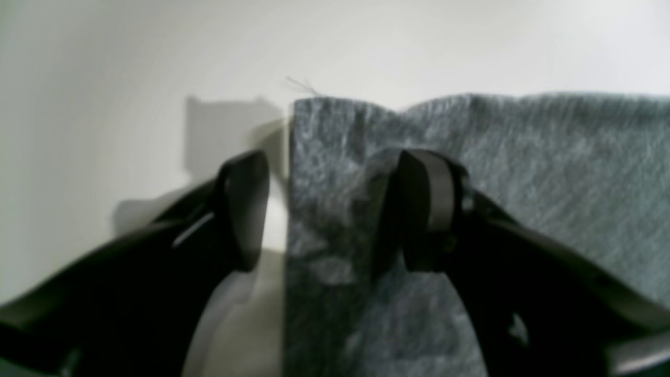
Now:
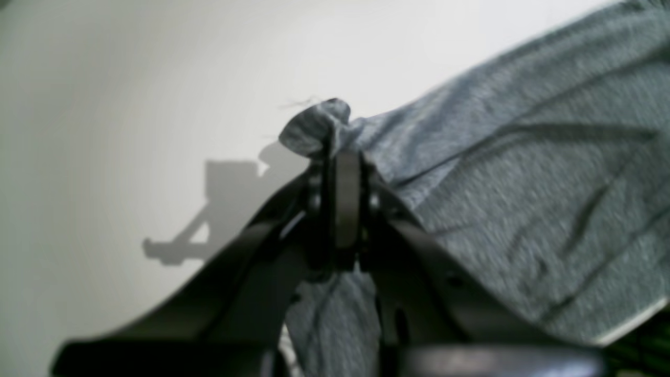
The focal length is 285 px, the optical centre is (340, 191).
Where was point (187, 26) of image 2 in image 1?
[295, 24]
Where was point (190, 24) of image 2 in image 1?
[304, 23]
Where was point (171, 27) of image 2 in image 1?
[263, 15]
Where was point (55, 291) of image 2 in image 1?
out of view
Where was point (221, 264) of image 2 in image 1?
on the gripper
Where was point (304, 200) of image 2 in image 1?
on the gripper
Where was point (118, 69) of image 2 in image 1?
[126, 61]
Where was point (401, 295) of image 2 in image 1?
on the gripper
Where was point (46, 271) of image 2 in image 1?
out of view
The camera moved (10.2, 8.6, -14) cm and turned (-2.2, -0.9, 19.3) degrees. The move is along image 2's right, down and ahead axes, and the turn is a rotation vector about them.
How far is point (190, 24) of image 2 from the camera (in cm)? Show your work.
Same point in image 1: (304, 23)
Lens distortion: small
Corrected for the turn = (304, 23) rotated by (2.2, 0.9, -19.3) degrees = (251, 30)
Disparity in x = 251 - 190 = 61 px
Pixels from centre = 251 - 340 = -89 px
Depth = (focal length * move right - pixels from centre * move ahead) / disparity = (285 * 10.2 - (-89) * (-14)) / 61 = (2907 - 1246) / 61 = 1661 / 61 = 27.2 cm
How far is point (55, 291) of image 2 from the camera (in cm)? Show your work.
Same point in image 1: out of view, so can't triangulate
Estimated depth: about 24.5 cm
